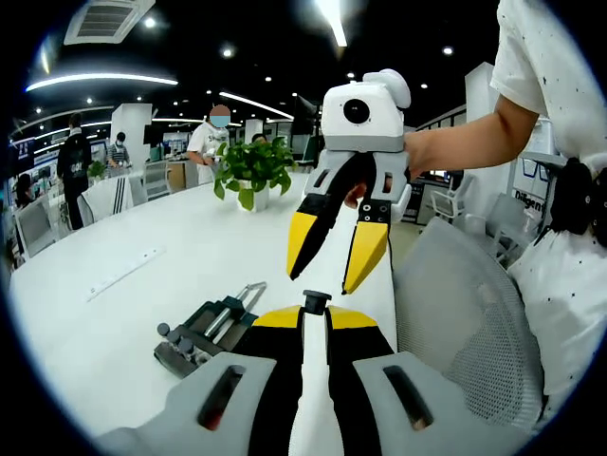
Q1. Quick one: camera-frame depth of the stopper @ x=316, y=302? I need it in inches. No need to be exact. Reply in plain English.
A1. The stopper @ x=316, y=302 appears at a camera distance of 5in.

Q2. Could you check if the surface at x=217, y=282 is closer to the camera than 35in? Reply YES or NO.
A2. YES

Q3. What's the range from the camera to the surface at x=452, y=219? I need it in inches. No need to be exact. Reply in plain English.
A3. The estimated depth of the surface at x=452, y=219 from the camera is 76in.

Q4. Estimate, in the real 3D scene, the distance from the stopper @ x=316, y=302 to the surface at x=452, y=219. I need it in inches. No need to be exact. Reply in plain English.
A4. The straight-line distance between the stopper @ x=316, y=302 and the surface at x=452, y=219 is 97in.

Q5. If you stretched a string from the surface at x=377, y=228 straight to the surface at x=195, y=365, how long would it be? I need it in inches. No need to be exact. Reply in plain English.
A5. The actual distance between the surface at x=377, y=228 and the surface at x=195, y=365 is close to 9in.

